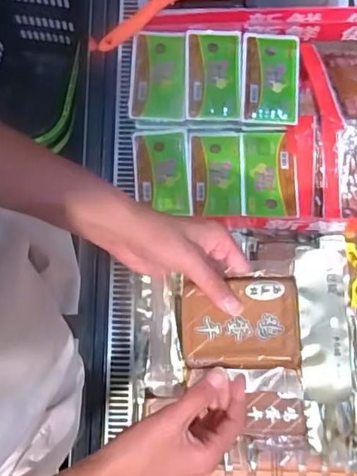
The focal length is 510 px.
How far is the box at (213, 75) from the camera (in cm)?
81.3
